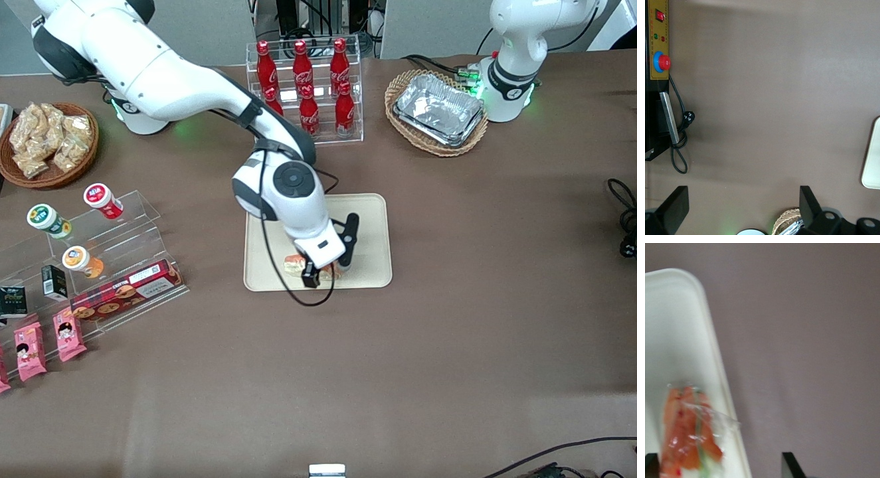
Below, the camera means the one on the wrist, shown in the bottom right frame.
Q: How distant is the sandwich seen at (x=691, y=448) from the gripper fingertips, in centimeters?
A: 2.7
